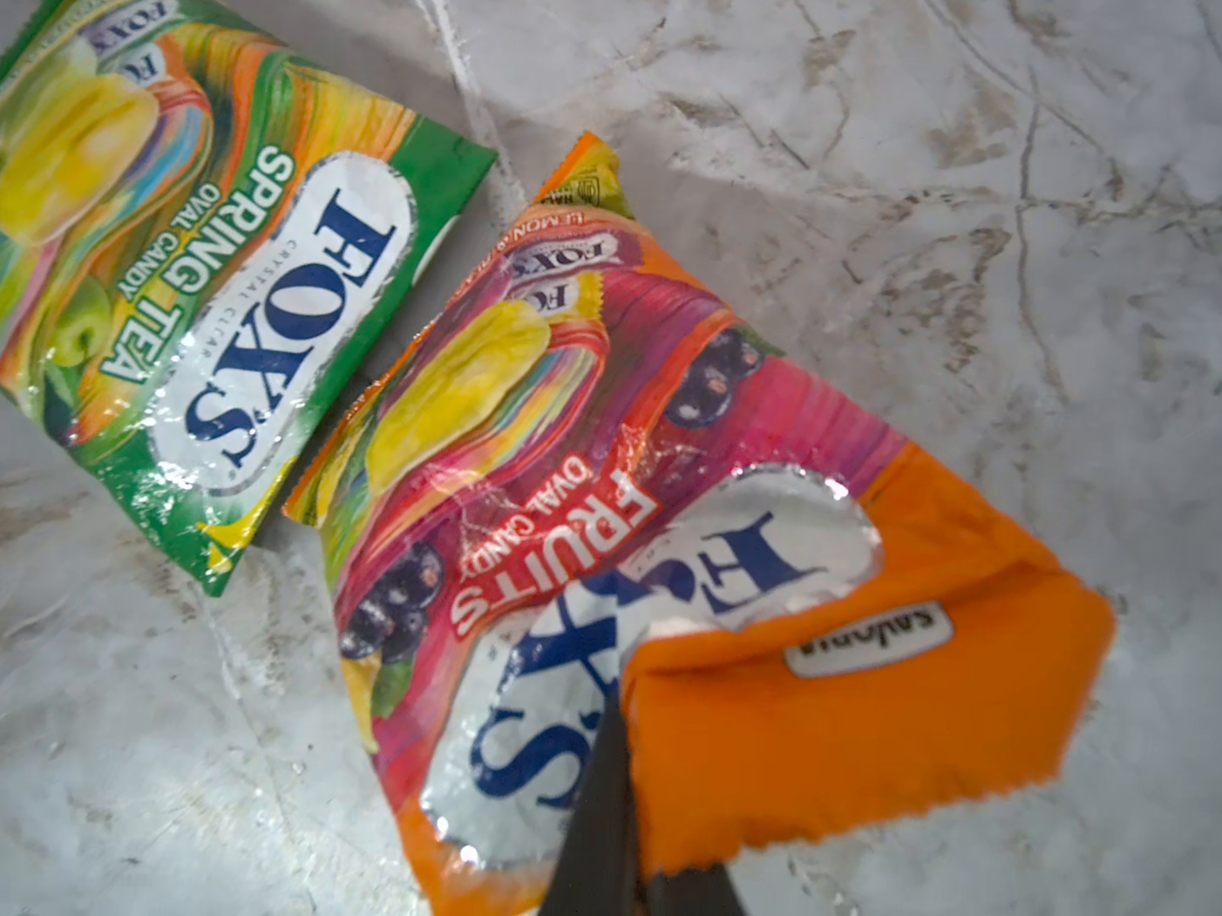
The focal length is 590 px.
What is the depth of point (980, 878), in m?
0.15
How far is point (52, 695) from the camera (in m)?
0.17
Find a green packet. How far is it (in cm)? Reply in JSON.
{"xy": [173, 216], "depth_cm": 16.0}
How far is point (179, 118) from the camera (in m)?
0.16
